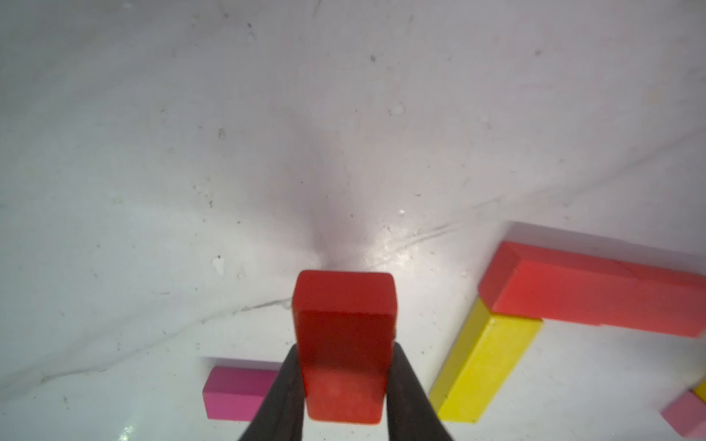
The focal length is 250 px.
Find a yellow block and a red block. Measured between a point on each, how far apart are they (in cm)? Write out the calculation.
Yellow block: pixel (494, 340), depth ~ 12.8 cm
Red block: pixel (344, 305), depth ~ 6.9 cm
Gap across the image ~ 8.5 cm
Depth gap = 12.8 - 6.9 = 5.9 cm
Distance = sqrt(gap across the image**2 + depth gap**2) = sqrt(8.5**2 + 5.9**2) = 10.3 cm
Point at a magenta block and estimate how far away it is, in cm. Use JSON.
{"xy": [236, 388], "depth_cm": 14.8}
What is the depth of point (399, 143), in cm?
9.9
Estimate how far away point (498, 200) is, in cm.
11.0
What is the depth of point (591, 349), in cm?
15.5
